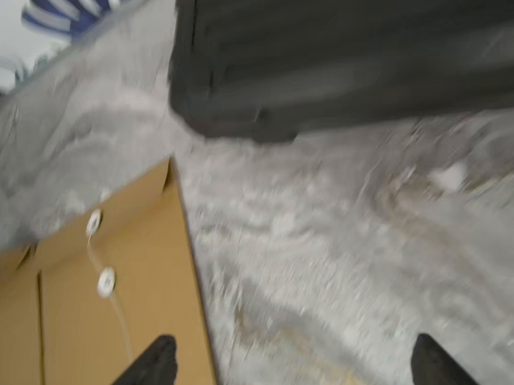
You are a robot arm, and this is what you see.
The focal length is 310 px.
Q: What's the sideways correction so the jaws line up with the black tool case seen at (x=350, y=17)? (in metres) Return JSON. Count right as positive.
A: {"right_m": 0.031}
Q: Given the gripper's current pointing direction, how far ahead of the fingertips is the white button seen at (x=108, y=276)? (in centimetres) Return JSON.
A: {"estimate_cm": 19.5}
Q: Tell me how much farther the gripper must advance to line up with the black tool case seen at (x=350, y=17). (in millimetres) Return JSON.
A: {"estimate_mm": 143}
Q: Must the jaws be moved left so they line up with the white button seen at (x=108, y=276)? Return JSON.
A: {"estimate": true}
